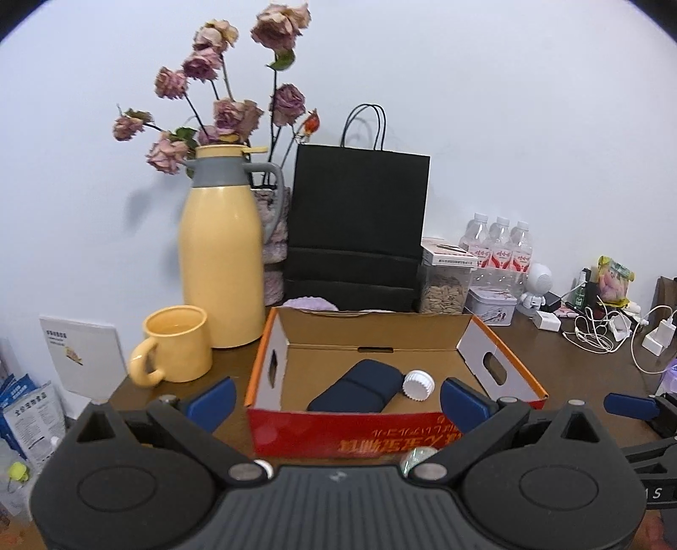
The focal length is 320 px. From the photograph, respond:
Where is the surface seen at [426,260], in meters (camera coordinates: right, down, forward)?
(0.164, -0.086, 0.573)

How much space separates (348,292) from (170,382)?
0.37 m

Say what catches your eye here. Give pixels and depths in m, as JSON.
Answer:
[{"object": "white cap", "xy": [418, 384], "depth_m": 0.375}, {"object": "box", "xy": [398, 427], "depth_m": 0.279}, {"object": "navy case", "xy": [358, 391], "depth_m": 0.362}]

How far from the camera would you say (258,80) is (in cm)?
54.0

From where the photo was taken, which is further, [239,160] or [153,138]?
[153,138]

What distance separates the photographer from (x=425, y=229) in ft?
2.25

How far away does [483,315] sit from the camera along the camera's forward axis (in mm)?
614

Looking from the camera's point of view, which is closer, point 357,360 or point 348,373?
point 348,373

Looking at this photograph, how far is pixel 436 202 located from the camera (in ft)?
2.16

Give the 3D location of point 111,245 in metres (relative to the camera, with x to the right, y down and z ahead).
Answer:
(-0.618, -0.164, 0.678)

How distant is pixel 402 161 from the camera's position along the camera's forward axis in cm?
52.1

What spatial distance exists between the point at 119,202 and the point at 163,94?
1.209 feet

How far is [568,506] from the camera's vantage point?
0.04 m

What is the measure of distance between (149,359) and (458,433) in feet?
1.31

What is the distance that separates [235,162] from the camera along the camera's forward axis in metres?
0.40

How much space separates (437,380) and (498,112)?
62.2 cm

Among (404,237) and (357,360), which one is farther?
(404,237)

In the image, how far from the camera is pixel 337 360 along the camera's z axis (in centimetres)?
47.1
